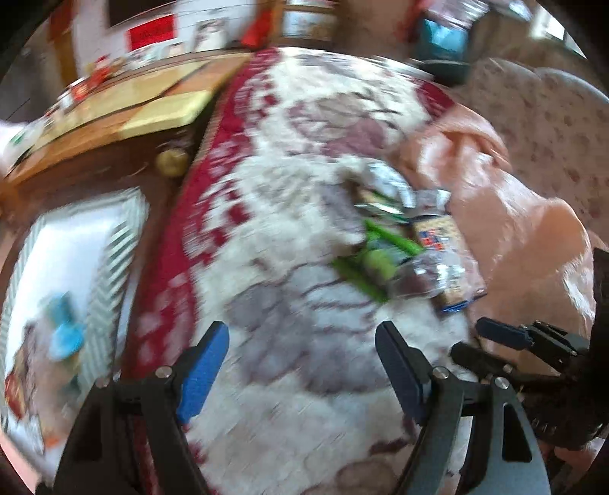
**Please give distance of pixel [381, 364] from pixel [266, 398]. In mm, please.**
Approximately 100 mm.

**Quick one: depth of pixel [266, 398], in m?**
Pixel [266, 398] sits about 0.158 m away.

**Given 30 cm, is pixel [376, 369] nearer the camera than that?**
yes

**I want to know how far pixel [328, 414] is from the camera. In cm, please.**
Depth: 15.8 cm.

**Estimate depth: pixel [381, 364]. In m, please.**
Estimated at 0.180 m.

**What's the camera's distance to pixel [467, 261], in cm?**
It's about 22.9 cm away.

